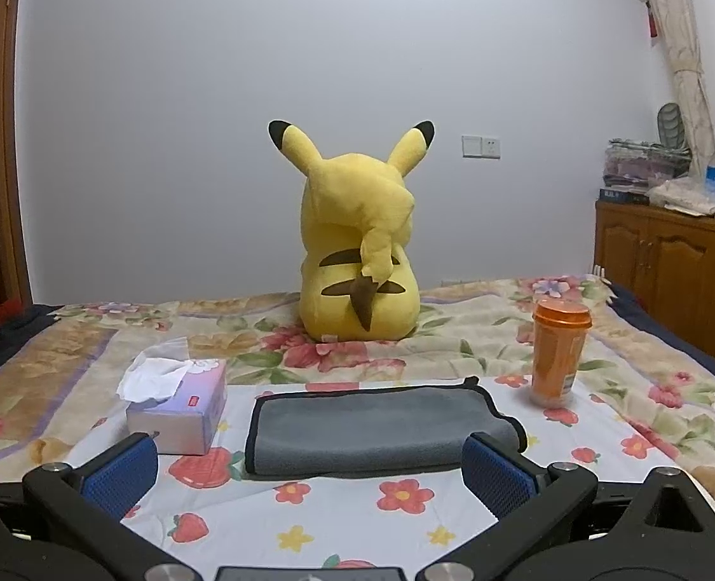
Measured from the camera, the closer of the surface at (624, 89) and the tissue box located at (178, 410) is the tissue box located at (178, 410).
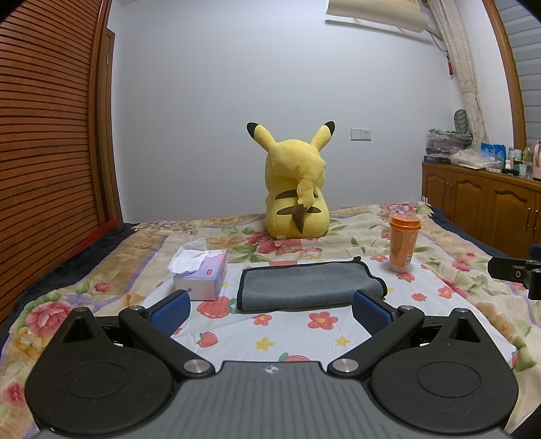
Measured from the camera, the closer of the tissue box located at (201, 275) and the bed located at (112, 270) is the tissue box.
